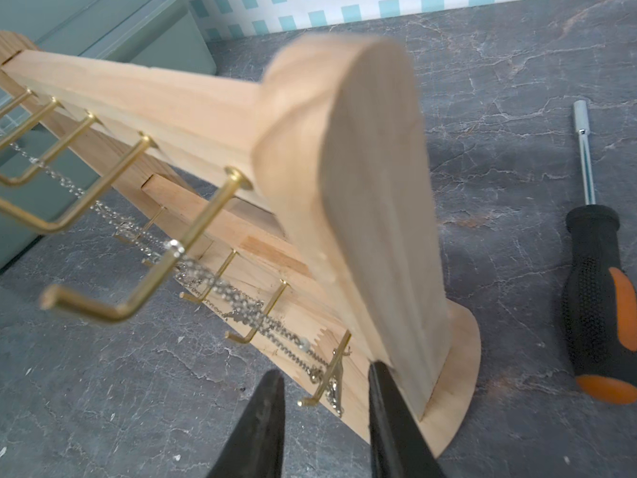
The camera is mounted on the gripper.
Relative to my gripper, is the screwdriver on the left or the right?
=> right
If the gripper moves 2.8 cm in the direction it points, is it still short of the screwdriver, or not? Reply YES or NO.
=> YES
